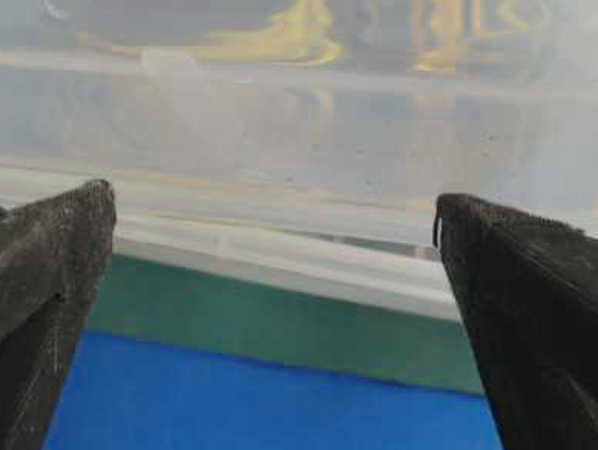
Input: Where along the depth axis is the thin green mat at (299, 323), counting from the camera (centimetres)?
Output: That's 30.1 cm.
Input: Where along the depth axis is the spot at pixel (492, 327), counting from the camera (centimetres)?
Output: I'd say 14.3 cm.
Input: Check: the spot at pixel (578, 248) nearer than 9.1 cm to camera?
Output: no
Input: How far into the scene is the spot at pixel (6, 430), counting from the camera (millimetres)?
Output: I'd say 128 mm.
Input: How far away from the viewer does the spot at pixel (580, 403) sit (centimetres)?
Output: About 13.2 cm.
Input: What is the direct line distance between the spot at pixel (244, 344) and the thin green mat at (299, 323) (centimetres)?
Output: My estimate is 1.8 cm.
